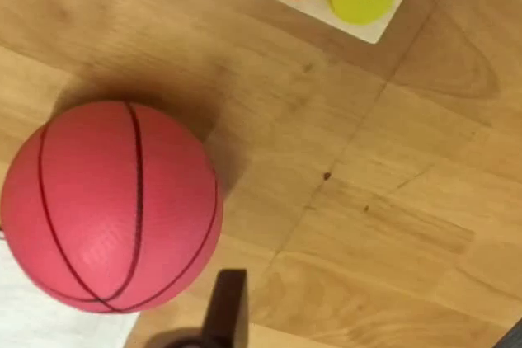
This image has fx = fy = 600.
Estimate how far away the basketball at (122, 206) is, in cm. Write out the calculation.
Real size ~ 11.4 cm
Edge pixels: (0, 206), (222, 206)
Size in pixels = 222 - 0 = 222 px
Depth = focal length * real size / size in pixels = 600 * 11.4 / 222 = 30.8 cm
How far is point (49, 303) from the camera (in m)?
0.461
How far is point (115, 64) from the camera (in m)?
0.357
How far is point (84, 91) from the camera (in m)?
0.365
